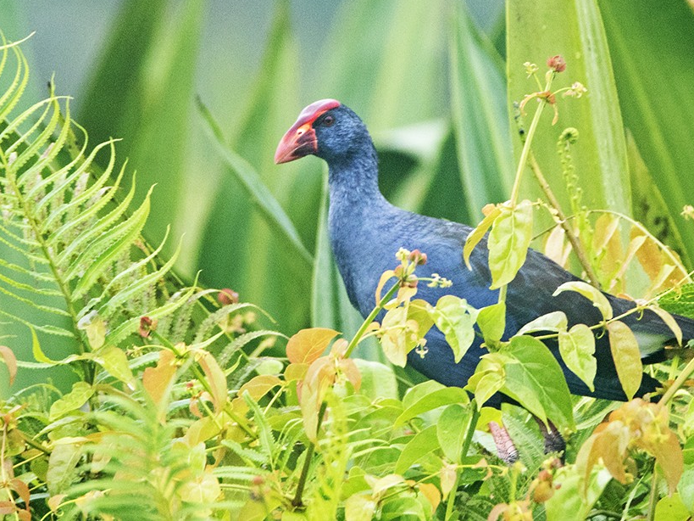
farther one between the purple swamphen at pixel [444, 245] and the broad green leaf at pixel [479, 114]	The broad green leaf.
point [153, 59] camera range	5.0 ft.
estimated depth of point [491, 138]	4.3 ft.
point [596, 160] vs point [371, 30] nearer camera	Point [596, 160].
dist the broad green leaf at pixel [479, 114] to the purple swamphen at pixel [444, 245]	0.9 ft.
